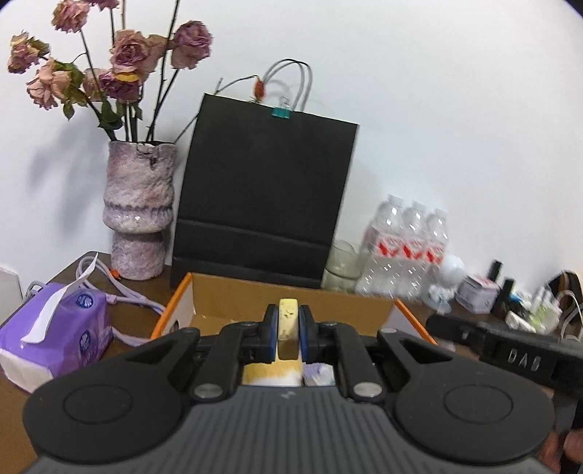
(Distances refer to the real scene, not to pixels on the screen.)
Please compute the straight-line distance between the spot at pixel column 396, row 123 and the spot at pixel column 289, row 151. Taking depth into account, the spot at pixel column 396, row 123 and the spot at pixel column 289, row 151 are 0.268 metres apart.
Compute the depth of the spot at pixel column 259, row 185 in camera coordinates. Relative to the camera, the spot at pixel column 259, row 185 sits at a depth of 0.411 metres.
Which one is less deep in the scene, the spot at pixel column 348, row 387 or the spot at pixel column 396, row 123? Of the spot at pixel column 348, row 387 and the spot at pixel column 396, row 123, the shallower in depth is the spot at pixel column 348, row 387.
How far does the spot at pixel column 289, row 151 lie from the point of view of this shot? The z-distance from the camera to the spot at pixel column 289, row 151 is 0.403 metres.
